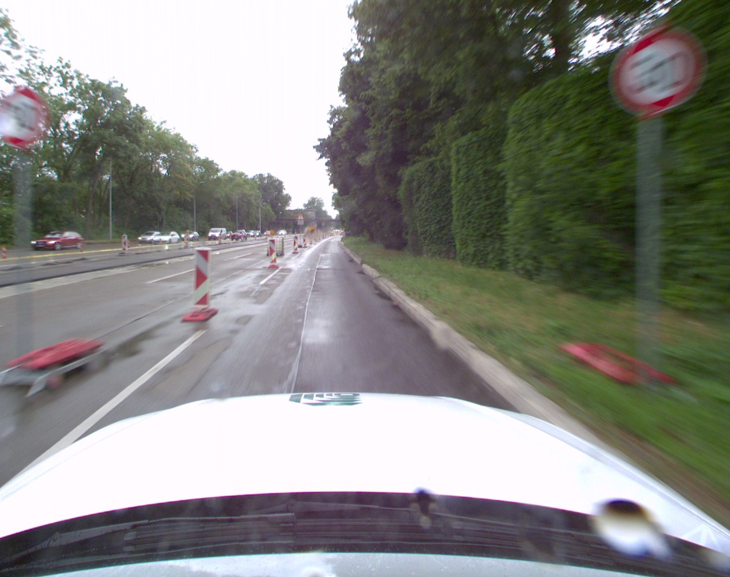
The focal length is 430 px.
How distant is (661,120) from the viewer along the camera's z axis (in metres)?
6.04

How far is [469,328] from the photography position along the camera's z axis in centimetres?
589

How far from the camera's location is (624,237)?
8.49m

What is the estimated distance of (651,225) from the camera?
6827 millimetres

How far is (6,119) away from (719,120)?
7.68m

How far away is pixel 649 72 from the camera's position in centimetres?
342

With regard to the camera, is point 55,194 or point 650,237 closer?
point 650,237

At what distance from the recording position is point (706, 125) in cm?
536

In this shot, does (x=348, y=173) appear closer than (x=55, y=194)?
Yes

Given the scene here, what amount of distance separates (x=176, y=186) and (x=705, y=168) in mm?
65713

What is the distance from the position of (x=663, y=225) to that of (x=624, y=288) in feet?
4.67

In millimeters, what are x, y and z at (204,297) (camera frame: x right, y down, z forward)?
(-3002, 157, 7806)

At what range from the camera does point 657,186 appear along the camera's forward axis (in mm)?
6601

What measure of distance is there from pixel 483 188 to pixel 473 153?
1210 millimetres

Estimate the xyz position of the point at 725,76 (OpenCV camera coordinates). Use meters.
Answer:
(4.17, -2.47, 5.25)

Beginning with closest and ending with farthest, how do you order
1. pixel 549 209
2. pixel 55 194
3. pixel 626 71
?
pixel 626 71, pixel 549 209, pixel 55 194

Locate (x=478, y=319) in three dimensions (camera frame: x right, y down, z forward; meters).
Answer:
(1.62, 0.40, 6.69)

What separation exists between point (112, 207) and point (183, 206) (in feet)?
55.9

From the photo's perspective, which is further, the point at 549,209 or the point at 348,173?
the point at 348,173

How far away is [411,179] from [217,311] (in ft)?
45.0

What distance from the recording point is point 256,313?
7.99 metres

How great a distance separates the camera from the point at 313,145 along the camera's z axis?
28010 millimetres

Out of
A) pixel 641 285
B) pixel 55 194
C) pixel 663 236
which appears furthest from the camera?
pixel 55 194
